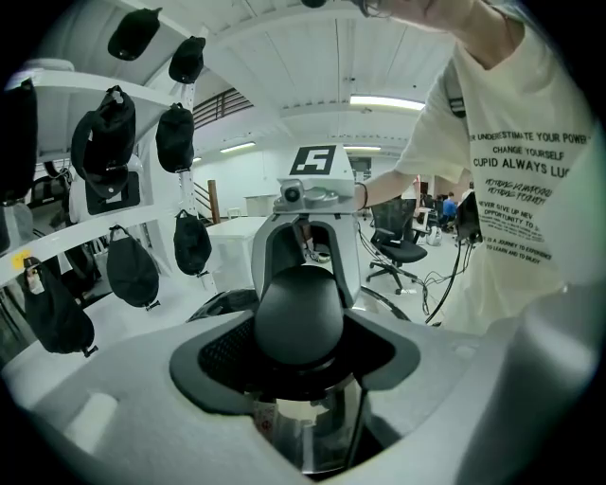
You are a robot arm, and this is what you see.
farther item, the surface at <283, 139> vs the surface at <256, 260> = The surface at <283, 139>.
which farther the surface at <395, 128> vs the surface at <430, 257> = The surface at <395, 128>.
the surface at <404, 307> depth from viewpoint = 1.13 meters.
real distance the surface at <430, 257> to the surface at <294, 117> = 3.89 meters.
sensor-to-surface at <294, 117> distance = 2.58 meters.
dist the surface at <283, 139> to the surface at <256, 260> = 4.71 meters.
